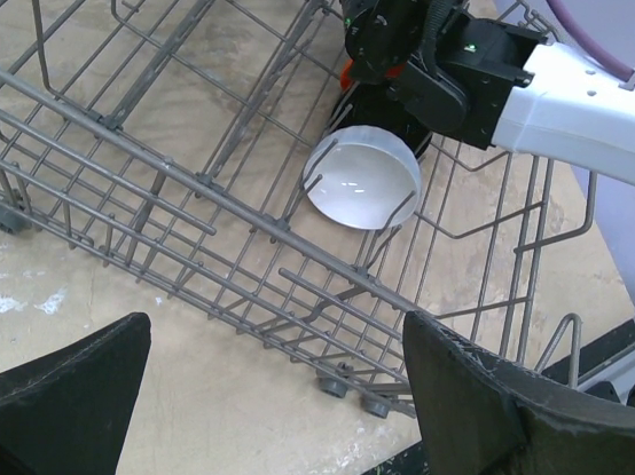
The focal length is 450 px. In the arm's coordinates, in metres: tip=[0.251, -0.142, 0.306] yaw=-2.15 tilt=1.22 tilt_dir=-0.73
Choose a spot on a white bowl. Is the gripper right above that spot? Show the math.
White bowl: at (369, 171)
Spot straight below the gripper: (165, 379)
Offset right in the picture ≈ 0.166 m
Offset up in the picture ≈ 0.199 m
Picture right, in the arm's axes = (cos(yaw), sin(yaw)) = (cos(-2.15), sin(-2.15)) = (-0.547, -0.837)
Picture up, in the arm's axes = (-sin(yaw), cos(yaw)) = (0.837, -0.547)
Move = offset right × picture right + offset up × picture up = 0.166 × (-0.547, -0.837) + 0.199 × (0.837, -0.547) = (0.076, -0.248) m
Target = tip + move = (0.251, -0.142) + (0.076, -0.248) = (0.327, -0.390) m
Length of the move = √(0.076² + (-0.248)²) = 0.259 m
Lined up (within 0.02 m)? 0.259 ≥ 0.02, so no
